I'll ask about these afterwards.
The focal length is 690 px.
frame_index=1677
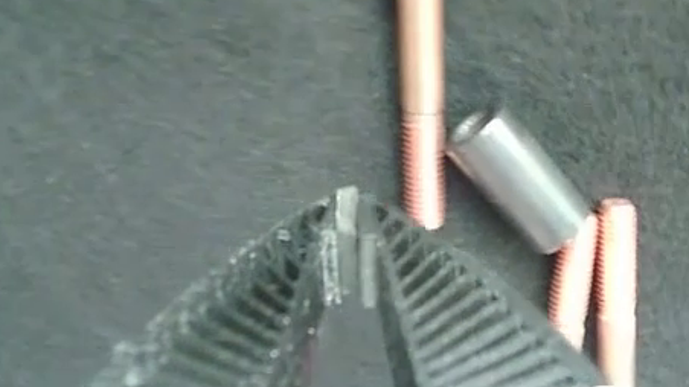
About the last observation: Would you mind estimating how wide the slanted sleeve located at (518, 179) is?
1.7 cm
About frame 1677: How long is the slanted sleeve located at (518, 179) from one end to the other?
3.6 cm
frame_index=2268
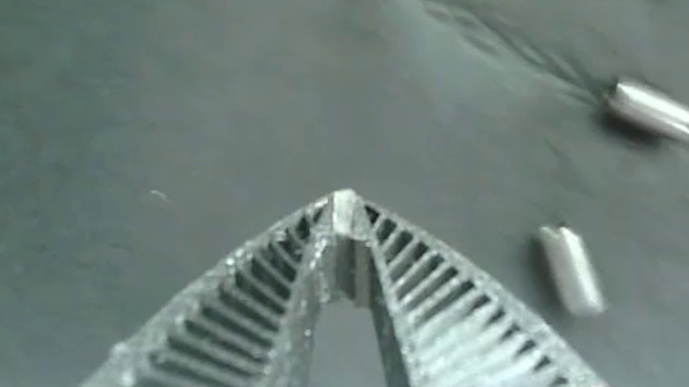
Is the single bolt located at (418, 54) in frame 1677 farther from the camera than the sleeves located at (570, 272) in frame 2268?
no
